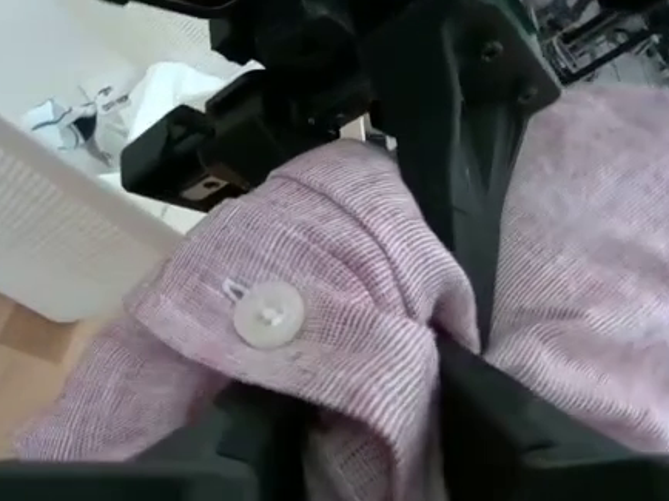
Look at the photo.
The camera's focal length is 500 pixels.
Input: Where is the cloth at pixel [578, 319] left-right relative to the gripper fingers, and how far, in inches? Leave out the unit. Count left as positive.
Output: -2.0
